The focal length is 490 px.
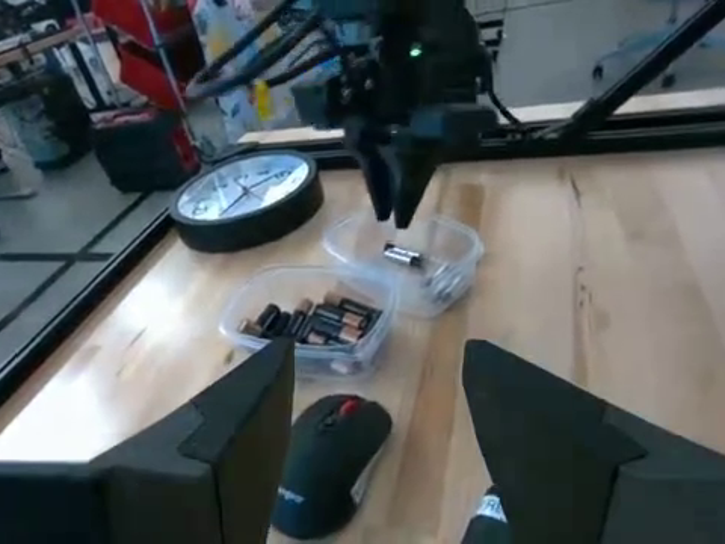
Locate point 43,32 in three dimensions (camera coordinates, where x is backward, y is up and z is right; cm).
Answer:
(-352.1, 179.9, -240.1)

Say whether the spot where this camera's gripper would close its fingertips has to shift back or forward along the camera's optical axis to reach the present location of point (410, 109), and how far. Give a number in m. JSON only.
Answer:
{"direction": "forward", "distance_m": 0.245}

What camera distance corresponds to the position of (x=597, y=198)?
53.9 centimetres

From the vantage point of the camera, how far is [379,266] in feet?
1.668

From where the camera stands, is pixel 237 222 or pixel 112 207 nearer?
pixel 237 222

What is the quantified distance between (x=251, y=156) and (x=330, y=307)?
1.242 feet

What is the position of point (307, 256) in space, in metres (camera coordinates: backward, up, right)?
(-0.551, 0.018, -0.063)

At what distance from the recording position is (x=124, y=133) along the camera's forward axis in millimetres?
2723

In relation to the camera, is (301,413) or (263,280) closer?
(301,413)

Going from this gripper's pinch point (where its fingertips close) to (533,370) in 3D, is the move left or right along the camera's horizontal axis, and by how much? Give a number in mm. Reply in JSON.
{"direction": "right", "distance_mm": 27}

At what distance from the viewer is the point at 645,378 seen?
34.9cm

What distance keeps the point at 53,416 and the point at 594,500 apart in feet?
1.565

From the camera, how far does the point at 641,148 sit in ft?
1.968

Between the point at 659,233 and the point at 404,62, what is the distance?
0.978ft

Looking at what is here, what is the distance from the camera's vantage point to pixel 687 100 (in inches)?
26.60

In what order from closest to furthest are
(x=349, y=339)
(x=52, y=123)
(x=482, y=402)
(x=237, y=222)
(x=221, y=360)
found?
(x=482, y=402) < (x=349, y=339) < (x=221, y=360) < (x=237, y=222) < (x=52, y=123)

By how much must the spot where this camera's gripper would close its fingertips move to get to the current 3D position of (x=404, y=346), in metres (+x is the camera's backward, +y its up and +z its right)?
(-0.302, -0.043, 0.030)

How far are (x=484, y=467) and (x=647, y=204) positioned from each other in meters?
0.349

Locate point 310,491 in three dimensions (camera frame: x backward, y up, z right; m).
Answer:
(-0.288, -0.131, -0.031)

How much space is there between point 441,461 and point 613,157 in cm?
45.4

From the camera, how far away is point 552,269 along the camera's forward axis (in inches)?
18.02

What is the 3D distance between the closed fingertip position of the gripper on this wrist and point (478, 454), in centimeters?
24.7

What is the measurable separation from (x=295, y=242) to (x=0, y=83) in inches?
154.20

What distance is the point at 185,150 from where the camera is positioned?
109.88 inches

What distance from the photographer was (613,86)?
575mm

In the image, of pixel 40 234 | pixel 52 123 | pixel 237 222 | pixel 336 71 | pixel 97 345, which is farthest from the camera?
pixel 52 123

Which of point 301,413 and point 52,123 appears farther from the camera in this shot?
point 52,123
